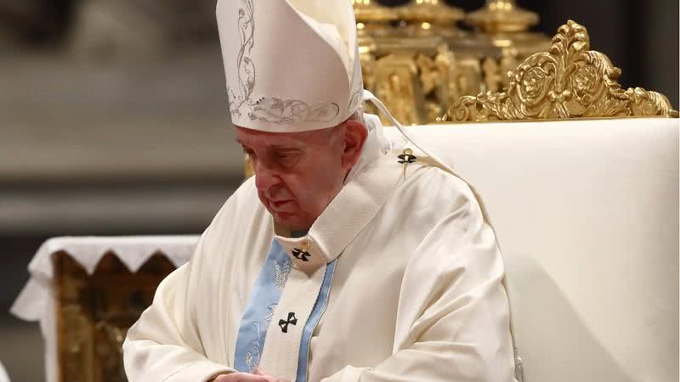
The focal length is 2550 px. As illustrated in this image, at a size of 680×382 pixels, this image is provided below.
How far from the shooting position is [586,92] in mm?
6055

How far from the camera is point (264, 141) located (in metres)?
5.16

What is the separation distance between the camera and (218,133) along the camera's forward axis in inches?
723

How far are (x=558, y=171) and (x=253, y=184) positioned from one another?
742 mm

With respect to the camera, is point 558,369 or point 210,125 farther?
point 210,125

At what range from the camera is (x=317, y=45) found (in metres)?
5.16

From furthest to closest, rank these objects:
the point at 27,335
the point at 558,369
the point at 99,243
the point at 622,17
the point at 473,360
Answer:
the point at 27,335 → the point at 622,17 → the point at 99,243 → the point at 558,369 → the point at 473,360

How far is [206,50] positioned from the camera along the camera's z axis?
18531 mm

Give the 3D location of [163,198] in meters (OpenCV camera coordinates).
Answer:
(-1.26, 0.05, 18.23)

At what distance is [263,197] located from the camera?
520 centimetres

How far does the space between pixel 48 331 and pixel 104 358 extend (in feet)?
1.17

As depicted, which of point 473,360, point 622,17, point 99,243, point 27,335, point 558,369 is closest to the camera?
point 473,360

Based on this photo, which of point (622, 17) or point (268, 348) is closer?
point (268, 348)

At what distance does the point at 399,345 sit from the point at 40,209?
528 inches

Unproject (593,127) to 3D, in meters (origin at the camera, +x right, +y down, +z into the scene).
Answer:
(0.58, -0.14, 5.81)

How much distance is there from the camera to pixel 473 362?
4.75 meters

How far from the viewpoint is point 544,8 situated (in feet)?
45.6

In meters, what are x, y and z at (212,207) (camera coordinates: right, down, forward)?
(-0.90, 0.12, 18.16)

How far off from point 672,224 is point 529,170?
1.46ft

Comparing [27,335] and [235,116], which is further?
[27,335]

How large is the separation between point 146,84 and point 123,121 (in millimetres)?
319

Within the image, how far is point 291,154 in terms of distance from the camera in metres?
5.12

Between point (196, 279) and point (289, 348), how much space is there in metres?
0.65
